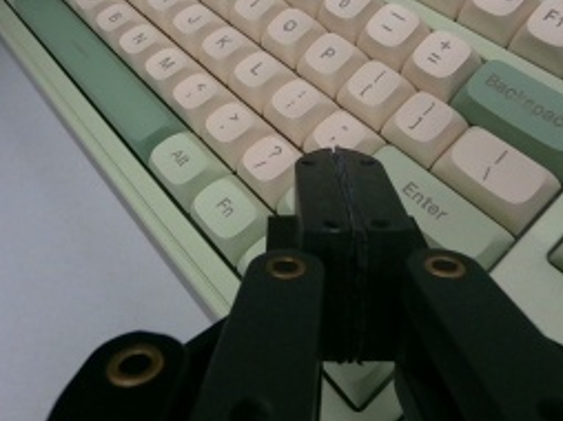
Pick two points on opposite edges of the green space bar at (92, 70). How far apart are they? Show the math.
True size ≈ 1.8 cm
Edge pixels: (77, 86), (112, 51)
Apparent size = √((112 − 77)² + (86 − 51)²) = 49 px
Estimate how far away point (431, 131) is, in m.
0.131
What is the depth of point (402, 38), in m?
0.146
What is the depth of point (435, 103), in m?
0.135
